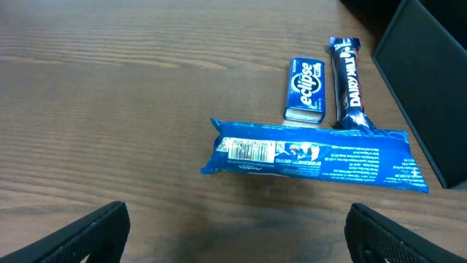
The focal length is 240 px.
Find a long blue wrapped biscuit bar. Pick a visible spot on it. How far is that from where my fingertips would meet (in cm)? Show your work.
Where the fingertips would meet: pixel (232, 215), depth ≈ 9.5 cm
Long blue wrapped biscuit bar: pixel (314, 158), depth ≈ 18.3 cm
Ahead = object depth - fingertip depth = 18.3 - 9.5 = 8.8 cm
Right of the fingertips ≈ 6.2 cm
Down from the fingertips ≈ -1.3 cm
Distance = sqrt(ahead^2 + right^2 + down^2) = sqrt(8.8^2 + 6.2^2 + (-1.3)^2) = 10.8 cm
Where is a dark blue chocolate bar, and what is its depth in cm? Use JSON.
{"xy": [349, 83], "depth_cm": 23.9}
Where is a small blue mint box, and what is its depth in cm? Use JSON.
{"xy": [306, 89], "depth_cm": 24.5}
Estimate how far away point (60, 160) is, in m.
0.23
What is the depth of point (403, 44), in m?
0.25
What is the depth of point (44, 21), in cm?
37.7
